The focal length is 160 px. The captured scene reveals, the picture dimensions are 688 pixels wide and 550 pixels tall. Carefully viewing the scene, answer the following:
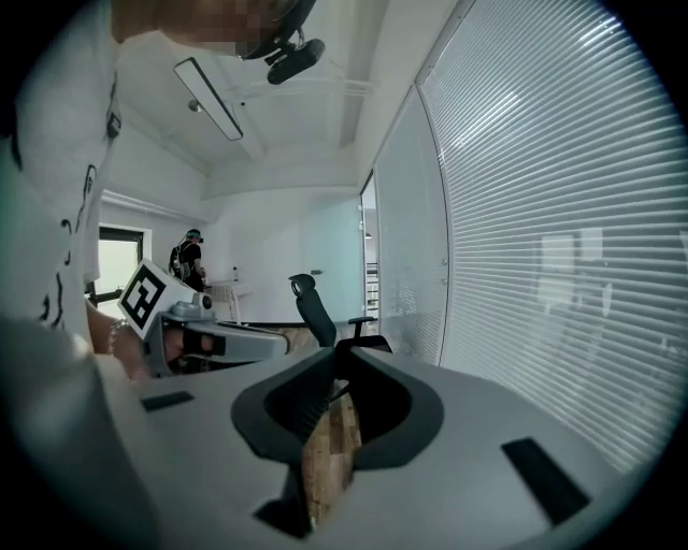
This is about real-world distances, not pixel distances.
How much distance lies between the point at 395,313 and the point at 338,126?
2966mm

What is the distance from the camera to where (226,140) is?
202.8 cm

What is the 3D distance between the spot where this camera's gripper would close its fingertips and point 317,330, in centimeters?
102.6

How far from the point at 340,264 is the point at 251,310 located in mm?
1913

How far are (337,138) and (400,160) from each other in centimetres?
210.7

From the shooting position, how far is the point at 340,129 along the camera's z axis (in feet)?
7.377

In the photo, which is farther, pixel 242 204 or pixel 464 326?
pixel 242 204

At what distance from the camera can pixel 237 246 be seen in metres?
2.681

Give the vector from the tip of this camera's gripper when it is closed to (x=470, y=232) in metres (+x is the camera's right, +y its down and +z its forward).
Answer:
(0.552, -0.214, 0.469)

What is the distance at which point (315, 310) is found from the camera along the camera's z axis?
1222 mm

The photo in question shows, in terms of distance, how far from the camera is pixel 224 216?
2622 millimetres

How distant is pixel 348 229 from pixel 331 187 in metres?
0.844

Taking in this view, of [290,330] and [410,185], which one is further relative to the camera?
[290,330]

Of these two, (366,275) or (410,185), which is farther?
(366,275)

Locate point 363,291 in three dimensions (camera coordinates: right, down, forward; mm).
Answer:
(387, 394, 2908)

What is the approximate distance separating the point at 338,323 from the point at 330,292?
61.2 cm

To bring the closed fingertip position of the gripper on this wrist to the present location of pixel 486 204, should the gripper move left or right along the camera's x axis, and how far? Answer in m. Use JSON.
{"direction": "right", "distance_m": 0.557}

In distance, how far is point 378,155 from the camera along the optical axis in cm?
160.3

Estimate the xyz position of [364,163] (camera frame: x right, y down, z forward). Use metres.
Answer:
(0.326, -1.560, 2.105)

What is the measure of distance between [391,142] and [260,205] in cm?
243.0

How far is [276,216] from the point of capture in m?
2.707

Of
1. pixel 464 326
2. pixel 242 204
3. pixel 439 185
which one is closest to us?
pixel 464 326

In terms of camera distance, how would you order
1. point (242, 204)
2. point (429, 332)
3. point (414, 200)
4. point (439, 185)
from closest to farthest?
point (439, 185) < point (429, 332) < point (414, 200) < point (242, 204)

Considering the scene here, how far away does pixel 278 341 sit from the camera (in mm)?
153

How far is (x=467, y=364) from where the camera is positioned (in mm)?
559

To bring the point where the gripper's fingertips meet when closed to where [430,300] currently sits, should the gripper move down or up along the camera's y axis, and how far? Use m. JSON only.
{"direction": "down", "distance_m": 0.129}

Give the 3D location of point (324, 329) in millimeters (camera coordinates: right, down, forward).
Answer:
(-141, 450, 1178)
